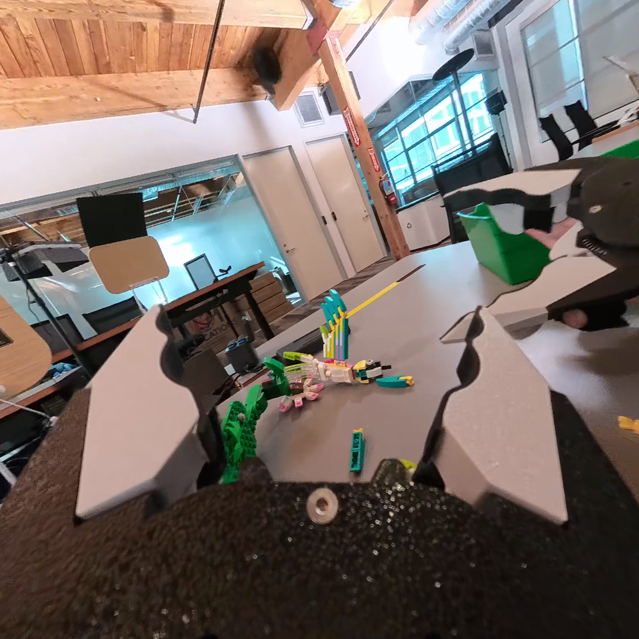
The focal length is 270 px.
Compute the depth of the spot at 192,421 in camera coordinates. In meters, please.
0.068 m

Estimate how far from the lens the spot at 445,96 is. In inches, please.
192.1 in

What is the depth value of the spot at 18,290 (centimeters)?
279.7 cm

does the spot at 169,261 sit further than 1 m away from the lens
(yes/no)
yes

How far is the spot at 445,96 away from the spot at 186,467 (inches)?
265.1 in

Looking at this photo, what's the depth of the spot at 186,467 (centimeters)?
6.5 cm

